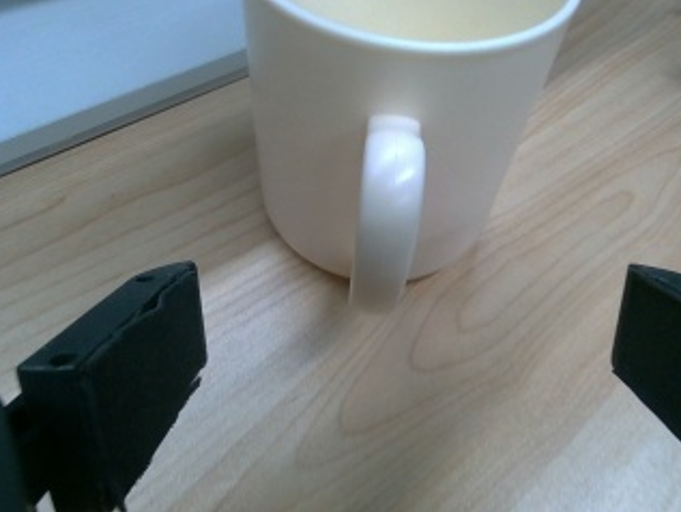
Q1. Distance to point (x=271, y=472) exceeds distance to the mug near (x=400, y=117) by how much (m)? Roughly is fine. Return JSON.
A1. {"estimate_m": 0.03}

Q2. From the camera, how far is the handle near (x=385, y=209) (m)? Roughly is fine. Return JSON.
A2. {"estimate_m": 0.09}

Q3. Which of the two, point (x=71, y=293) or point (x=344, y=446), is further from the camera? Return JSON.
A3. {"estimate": "point (x=71, y=293)"}

